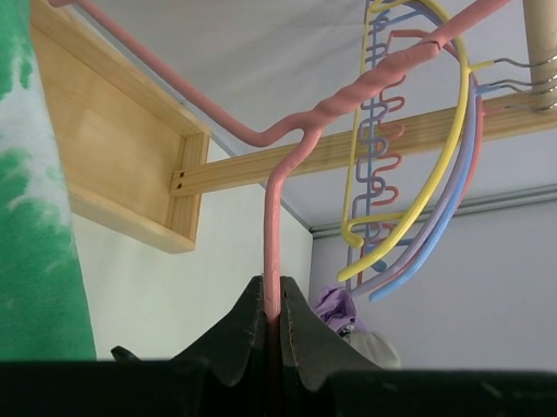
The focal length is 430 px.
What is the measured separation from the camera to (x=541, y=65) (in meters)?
0.391

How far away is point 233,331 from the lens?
9.0 cm

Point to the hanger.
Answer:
(270, 228)

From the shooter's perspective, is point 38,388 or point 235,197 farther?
point 235,197

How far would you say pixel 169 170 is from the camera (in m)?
0.740

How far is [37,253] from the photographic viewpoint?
0.166m

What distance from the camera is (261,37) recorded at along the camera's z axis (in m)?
0.696

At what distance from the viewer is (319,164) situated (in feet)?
1.925

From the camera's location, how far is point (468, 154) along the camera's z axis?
1.331ft

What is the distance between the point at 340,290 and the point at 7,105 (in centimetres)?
76.4

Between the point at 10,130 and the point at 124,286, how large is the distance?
0.474 m

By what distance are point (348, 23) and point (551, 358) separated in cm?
75.0

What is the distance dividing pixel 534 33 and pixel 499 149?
1.872 feet

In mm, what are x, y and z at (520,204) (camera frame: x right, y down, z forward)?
(561, -10, 993)

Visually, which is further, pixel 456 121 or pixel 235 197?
pixel 235 197

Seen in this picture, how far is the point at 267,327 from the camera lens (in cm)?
9.7

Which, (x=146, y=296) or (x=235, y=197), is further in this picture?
(x=235, y=197)

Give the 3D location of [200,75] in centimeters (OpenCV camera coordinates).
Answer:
(-14.2, -24.0, 77.8)
